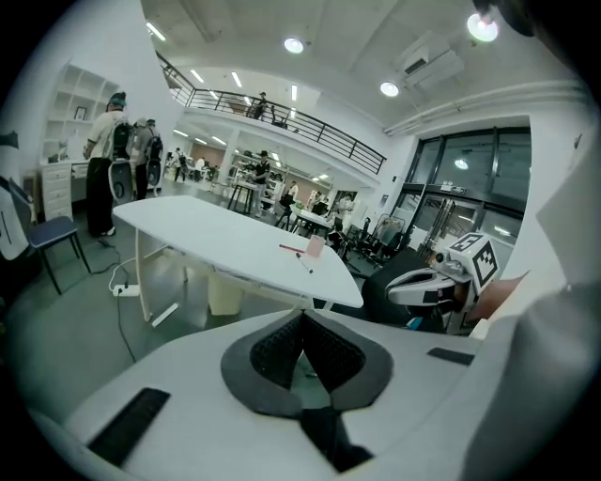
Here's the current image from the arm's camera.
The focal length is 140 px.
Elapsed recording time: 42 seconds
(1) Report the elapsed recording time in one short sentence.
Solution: The elapsed recording time is 42 seconds.
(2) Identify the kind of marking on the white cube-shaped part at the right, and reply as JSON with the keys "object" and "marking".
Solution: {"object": "white cube-shaped part", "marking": "black-and-white square fiducial-style pattern"}
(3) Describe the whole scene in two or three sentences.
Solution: A wide-angle view shows a large indoor workspace with a white table in front of the gripper and a few small items on it. People stand at the left and in the background, under an upper level with a dark railing. Large dark-framed windows are on the right, and bright lights are set along the ceiling.
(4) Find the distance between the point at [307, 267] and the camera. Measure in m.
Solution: 0.63 m
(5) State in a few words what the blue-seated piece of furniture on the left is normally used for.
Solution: Sitting on
